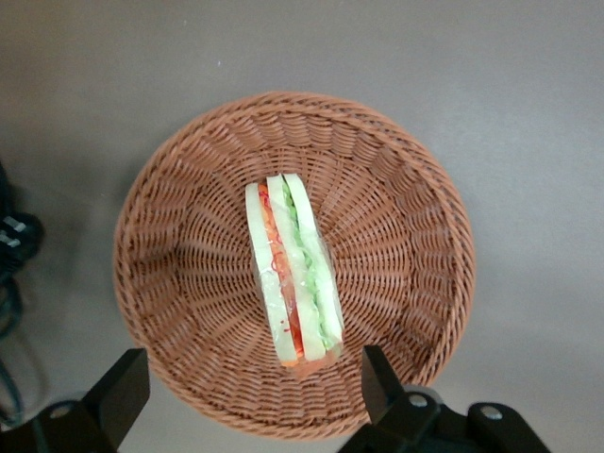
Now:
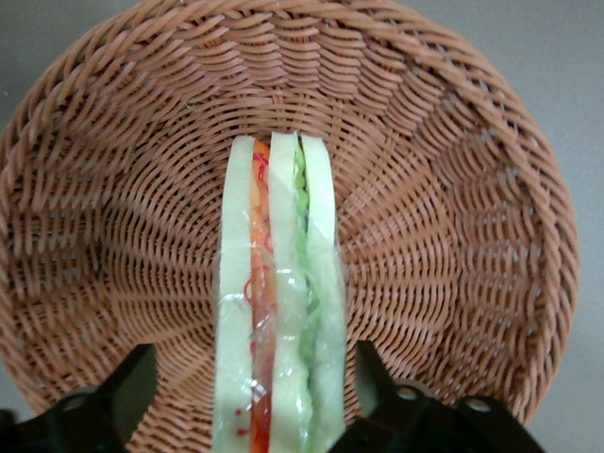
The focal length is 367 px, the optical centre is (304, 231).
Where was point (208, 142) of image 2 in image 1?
[230, 192]
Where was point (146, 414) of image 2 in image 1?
[231, 377]
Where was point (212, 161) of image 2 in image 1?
[235, 203]
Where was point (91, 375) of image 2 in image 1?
[191, 357]
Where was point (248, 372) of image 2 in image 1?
[282, 302]
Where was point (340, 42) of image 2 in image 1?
[291, 119]
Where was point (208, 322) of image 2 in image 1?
[256, 306]
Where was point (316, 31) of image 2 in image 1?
[276, 117]
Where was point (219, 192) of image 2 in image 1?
[244, 220]
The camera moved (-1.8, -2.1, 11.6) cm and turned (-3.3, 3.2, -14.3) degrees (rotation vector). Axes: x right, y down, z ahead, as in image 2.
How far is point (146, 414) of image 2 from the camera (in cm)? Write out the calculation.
Match in image 1: (231, 377)
Lens distortion: small
With the camera's turn undone = (231, 377) rotated by (3.3, -3.2, 14.3) degrees = (180, 330)
Disparity in y = 330 - 414 = -84 px
Pixels from centre = 330 - 231 = 99 px
Depth = (focal length * move down - pixels from centre * move ahead) / disparity = (367 * (-2.1) - 99 * 11.6) / (-84) = (-770.7 - 1148.4) / (-84) = -1919.1 / (-84) = 22.8 cm
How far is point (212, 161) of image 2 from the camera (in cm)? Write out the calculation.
Match in image 1: (235, 203)
Lens distortion: small
With the camera's turn undone = (235, 203) rotated by (3.3, -3.2, 14.3) degrees = (225, 162)
Disparity in x = 225 - 212 = 13 px
Pixels from centre = 225 - 304 = -79 px
Depth = (focal length * move right - pixels from centre * move ahead) / disparity = (367 * (-1.8) - (-79) * 11.6) / 13 = (-660.6 - (-916.4)) / 13 = 255.8 / 13 = 19.7 cm
